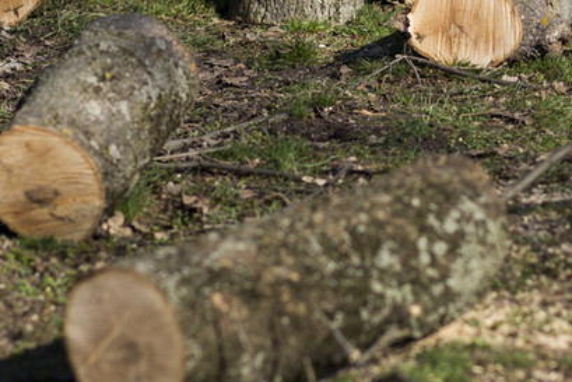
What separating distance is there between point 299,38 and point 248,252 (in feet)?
24.6

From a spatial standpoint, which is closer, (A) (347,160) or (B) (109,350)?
(B) (109,350)

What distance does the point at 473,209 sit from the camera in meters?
7.21

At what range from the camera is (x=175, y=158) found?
33.4ft

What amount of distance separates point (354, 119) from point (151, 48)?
8.52 ft

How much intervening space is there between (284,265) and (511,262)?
7.08ft

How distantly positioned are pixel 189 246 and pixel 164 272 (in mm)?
388

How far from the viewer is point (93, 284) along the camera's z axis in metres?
6.09

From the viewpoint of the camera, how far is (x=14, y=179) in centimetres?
837

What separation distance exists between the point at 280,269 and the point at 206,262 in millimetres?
296

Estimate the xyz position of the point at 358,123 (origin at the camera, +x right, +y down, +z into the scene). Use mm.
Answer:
(461, -426, 11212)

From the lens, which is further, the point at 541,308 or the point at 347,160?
the point at 347,160

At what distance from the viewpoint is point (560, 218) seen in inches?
353

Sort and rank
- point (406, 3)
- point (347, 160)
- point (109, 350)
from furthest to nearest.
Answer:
1. point (406, 3)
2. point (347, 160)
3. point (109, 350)

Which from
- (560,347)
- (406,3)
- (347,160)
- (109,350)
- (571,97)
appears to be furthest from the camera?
(406,3)

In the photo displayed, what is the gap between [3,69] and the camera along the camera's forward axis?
12.6m

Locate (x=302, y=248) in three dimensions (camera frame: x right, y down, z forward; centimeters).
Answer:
(6, 21, 651)

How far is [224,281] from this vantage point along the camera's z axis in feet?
20.3

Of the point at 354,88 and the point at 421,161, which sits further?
the point at 354,88

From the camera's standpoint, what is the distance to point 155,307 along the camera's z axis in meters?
5.90

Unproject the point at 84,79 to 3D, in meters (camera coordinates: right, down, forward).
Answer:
(-0.96, -0.54, 8.51)

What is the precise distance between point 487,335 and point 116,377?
73.8 inches

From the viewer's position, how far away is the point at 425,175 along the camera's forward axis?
728 cm
